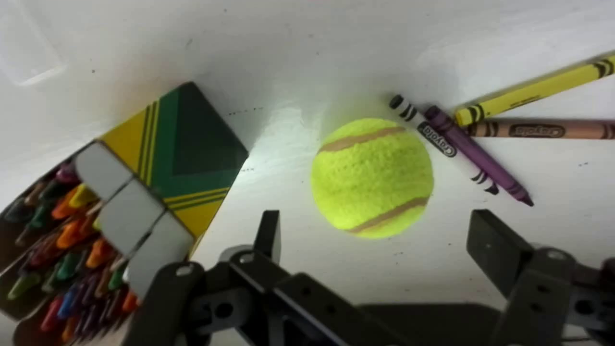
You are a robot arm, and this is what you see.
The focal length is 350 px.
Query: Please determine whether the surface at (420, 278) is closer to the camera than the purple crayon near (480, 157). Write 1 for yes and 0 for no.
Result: 0
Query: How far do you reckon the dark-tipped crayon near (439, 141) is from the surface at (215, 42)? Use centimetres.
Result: 14.4 centimeters
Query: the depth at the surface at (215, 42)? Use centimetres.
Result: 19.9 centimeters
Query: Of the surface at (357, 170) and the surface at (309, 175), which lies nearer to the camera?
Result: the surface at (357, 170)
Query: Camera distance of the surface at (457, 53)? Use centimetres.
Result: 19.2 centimeters
